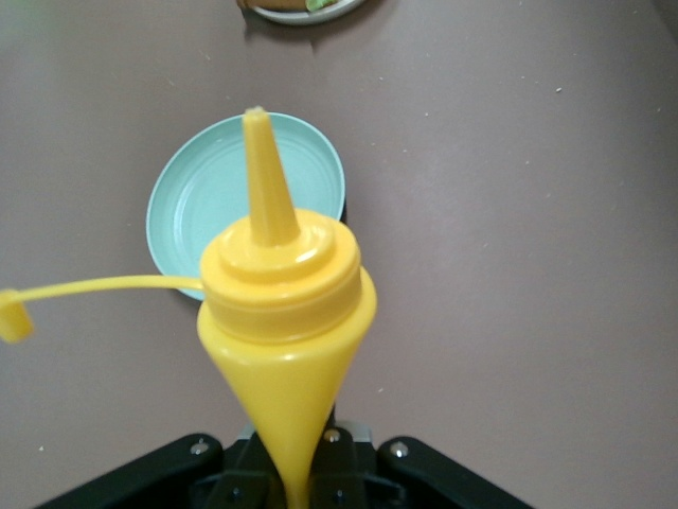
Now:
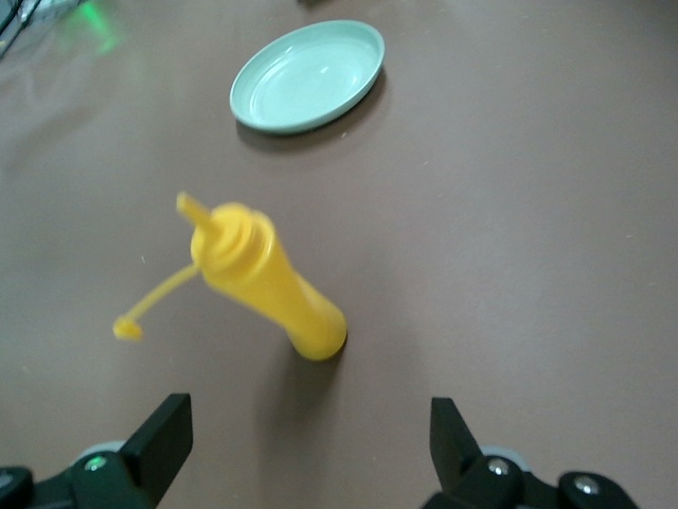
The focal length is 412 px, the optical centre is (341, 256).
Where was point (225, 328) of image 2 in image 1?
out of view
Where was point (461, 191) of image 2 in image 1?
hidden
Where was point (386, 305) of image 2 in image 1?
out of view
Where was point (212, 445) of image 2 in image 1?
out of view
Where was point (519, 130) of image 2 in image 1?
[494, 365]
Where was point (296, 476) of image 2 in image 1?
out of view
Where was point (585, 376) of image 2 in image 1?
out of view
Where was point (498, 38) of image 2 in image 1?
[489, 191]
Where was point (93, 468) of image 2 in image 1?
on the gripper
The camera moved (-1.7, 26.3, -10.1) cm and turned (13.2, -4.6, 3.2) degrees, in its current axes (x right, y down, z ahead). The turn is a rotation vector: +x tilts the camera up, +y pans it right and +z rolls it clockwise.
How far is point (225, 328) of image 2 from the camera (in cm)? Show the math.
Match in image 1: out of view, so can't triangulate
Depth ≈ 36.1 cm
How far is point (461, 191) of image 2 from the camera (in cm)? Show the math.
Match in image 1: hidden, so can't triangulate
Depth ≈ 36.3 cm
